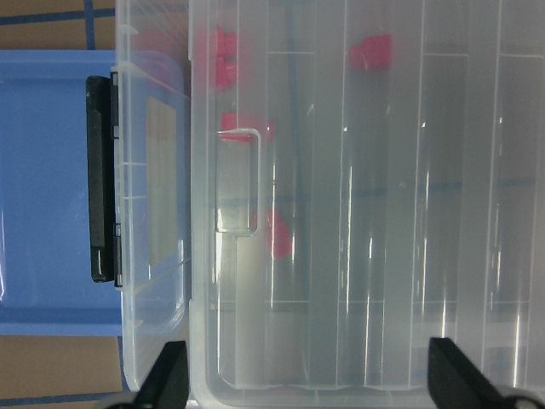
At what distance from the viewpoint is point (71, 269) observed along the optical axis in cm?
48.7

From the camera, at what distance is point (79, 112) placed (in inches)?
18.58

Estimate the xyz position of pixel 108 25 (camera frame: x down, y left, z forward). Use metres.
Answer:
(-0.213, 0.196, 0.464)

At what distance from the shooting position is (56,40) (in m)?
0.465

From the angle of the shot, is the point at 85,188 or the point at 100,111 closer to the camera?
the point at 100,111

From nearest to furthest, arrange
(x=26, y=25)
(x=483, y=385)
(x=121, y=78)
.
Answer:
(x=483, y=385) → (x=121, y=78) → (x=26, y=25)

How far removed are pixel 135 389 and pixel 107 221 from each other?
141 millimetres

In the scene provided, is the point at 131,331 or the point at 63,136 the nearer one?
the point at 131,331

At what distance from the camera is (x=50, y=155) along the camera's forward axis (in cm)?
47.6

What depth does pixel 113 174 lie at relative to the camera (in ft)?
1.113

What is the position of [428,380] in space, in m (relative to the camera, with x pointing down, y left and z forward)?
(0.064, -0.056, 0.145)

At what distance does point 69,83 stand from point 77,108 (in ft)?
0.102

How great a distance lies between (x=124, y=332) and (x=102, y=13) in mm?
367

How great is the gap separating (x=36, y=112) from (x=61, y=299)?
0.229 metres

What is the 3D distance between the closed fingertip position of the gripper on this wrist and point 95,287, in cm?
40.6

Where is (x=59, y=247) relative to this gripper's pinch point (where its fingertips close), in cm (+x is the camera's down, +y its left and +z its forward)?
(-0.7, 27.7, 32.4)

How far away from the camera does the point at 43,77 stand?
0.467 metres

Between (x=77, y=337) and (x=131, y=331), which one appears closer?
(x=131, y=331)

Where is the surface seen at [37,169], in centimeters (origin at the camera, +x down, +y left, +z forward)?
(-4.5, 28.6, 47.7)

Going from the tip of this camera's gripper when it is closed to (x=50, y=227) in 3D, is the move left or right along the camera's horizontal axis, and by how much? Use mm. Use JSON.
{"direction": "left", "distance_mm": 286}

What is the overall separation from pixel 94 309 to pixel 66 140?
0.211m

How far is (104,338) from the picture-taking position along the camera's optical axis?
0.494m

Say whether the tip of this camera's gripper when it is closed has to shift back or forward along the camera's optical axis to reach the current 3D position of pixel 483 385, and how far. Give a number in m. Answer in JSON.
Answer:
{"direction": "back", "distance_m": 0.047}

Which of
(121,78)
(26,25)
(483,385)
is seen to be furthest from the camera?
(26,25)

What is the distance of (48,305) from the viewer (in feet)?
1.610

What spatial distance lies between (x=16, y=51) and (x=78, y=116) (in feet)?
0.302

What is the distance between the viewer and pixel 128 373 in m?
0.329
